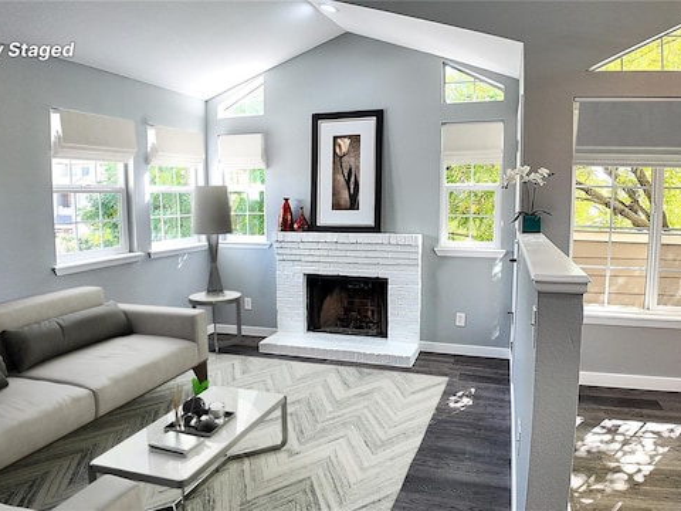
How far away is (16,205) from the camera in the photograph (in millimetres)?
3586

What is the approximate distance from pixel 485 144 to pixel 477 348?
1.85m

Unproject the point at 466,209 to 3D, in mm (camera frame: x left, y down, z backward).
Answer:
(-1158, -424, -4900)

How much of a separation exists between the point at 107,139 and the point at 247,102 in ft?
5.57

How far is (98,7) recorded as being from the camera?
3.38 meters

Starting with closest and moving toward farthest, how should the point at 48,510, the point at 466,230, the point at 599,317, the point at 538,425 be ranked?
the point at 538,425, the point at 48,510, the point at 599,317, the point at 466,230

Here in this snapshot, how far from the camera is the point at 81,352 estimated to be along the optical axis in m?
3.46

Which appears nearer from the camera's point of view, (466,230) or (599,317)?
(599,317)

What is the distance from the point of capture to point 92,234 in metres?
4.32

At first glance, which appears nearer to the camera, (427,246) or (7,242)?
(7,242)

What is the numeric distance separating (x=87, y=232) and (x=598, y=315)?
13.2ft

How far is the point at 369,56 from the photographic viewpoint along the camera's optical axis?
4.97m

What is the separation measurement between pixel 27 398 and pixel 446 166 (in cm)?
367

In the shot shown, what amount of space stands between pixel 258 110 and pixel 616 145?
3.34 meters

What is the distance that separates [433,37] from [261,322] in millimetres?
3227

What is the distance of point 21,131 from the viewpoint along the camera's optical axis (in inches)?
142

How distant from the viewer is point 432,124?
4.83 meters

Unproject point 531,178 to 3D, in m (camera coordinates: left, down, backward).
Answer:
(-1.28, -0.52, -3.56)

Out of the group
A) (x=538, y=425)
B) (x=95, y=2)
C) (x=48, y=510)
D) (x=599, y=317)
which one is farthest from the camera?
(x=599, y=317)

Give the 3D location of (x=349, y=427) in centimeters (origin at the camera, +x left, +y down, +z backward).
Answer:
(-6, 110, -342)

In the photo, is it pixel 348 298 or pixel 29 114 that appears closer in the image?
pixel 29 114

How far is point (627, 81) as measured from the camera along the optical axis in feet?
12.4

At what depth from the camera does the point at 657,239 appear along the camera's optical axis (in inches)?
157
